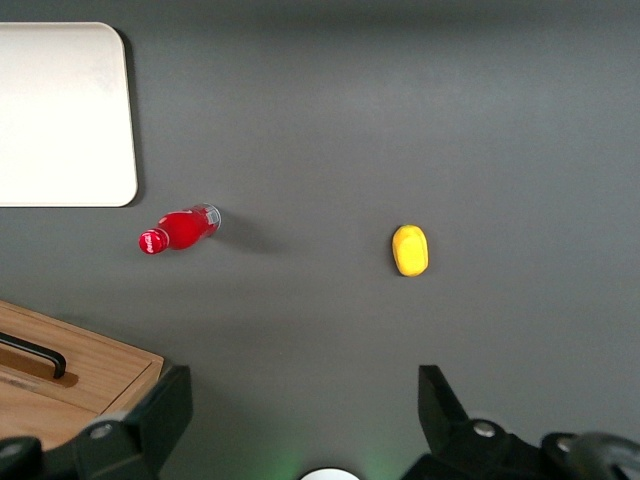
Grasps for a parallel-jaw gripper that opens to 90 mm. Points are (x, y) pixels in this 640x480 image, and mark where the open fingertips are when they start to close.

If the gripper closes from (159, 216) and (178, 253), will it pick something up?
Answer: Yes

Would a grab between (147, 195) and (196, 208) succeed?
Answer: No

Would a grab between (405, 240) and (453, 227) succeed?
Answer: No

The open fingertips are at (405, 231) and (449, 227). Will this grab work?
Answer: No

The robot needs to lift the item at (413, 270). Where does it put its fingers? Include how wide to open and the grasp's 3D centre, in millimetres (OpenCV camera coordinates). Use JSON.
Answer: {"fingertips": [[385, 250], [429, 246]], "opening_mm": 68, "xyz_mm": [129, 12, 603]}

